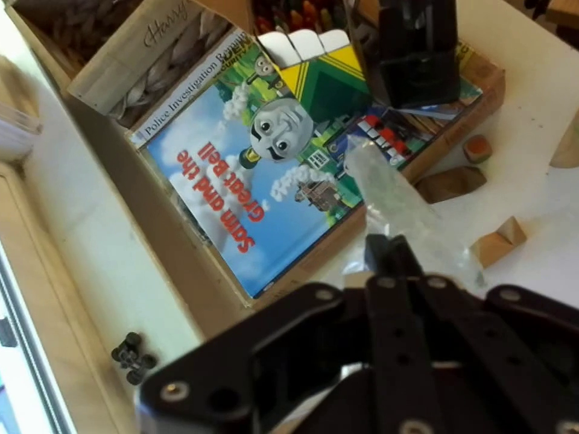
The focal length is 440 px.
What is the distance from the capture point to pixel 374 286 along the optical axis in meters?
0.125

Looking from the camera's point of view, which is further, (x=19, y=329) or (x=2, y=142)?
(x=2, y=142)

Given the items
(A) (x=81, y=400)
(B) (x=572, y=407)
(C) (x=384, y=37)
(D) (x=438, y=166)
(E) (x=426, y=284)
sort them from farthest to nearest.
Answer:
(D) (x=438, y=166) → (A) (x=81, y=400) → (C) (x=384, y=37) → (E) (x=426, y=284) → (B) (x=572, y=407)

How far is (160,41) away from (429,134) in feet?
0.924

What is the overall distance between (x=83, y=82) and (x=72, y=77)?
0.030m

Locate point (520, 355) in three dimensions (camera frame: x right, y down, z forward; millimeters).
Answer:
(47, 28, 88)

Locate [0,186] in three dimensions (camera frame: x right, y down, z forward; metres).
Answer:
(-0.294, -0.031, 0.462)

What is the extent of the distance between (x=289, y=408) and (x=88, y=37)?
595 millimetres

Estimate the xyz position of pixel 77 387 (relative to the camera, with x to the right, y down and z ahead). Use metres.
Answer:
(-0.168, 0.136, 0.356)

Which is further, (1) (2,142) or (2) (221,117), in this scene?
(1) (2,142)

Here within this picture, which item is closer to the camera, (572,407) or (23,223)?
(572,407)

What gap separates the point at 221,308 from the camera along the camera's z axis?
1.478 feet

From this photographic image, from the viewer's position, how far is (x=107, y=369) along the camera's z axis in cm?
38.8

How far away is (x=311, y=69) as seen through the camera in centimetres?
32.4

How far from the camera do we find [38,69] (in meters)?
0.539

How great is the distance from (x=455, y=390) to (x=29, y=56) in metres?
0.624

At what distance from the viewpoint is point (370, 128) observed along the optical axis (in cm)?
37.7

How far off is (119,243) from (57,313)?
0.259ft

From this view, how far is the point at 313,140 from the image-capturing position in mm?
394

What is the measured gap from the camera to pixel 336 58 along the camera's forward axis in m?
0.318

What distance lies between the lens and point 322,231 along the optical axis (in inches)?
14.54

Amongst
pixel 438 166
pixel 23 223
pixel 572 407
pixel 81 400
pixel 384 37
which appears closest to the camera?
pixel 572 407

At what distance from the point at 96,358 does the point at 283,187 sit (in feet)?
0.722
